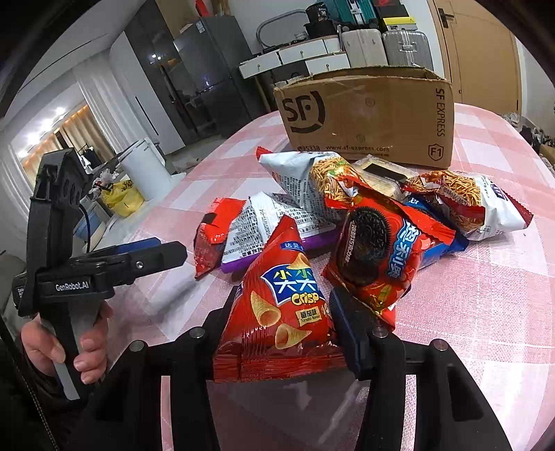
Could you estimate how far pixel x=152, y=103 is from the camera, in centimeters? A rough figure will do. 204 centimeters
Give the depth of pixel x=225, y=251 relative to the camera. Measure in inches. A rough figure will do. 6 inches
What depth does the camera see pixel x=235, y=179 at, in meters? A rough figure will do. 0.30 meters
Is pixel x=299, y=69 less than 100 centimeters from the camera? no
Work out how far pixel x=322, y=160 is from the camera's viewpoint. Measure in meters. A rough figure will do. 0.13 meters
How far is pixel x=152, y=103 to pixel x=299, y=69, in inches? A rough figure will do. 83 inches
